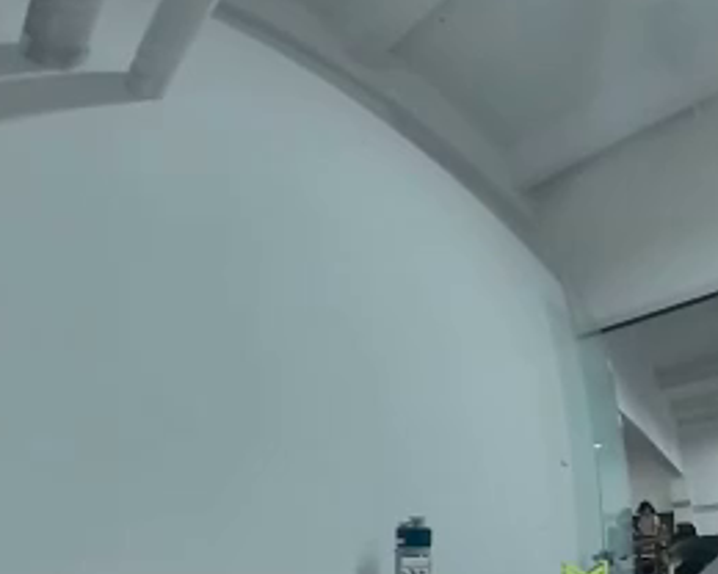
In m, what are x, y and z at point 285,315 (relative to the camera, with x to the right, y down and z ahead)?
(-0.146, 0.055, 0.850)

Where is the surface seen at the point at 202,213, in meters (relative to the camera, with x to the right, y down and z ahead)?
(-0.300, -0.157, 0.822)

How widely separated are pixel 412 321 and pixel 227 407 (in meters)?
0.640

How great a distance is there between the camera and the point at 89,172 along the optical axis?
0.686 m

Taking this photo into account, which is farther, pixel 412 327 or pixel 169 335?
pixel 412 327

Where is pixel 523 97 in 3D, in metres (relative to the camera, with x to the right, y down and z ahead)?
(1.015, -1.188, 2.679)

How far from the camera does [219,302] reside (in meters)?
0.749

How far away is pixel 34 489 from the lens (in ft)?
1.274

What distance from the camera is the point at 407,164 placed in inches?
62.83

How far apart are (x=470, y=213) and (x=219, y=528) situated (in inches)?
63.57

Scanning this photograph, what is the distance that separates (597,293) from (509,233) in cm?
112.3

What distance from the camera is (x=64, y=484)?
42.0 cm

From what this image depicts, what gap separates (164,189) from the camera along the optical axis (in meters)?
0.784

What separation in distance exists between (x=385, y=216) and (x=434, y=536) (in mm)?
901

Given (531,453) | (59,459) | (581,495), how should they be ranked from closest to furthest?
(59,459), (531,453), (581,495)

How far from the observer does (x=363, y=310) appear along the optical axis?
1.035 m

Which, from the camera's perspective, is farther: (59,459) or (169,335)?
(169,335)

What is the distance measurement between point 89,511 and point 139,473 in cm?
9.4

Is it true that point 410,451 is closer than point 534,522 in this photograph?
Yes

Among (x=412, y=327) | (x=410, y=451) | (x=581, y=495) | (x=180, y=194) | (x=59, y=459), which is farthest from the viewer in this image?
(x=581, y=495)

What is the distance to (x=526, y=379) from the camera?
161.4cm

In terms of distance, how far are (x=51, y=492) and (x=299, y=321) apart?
57.6 centimetres

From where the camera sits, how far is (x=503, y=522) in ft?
3.748
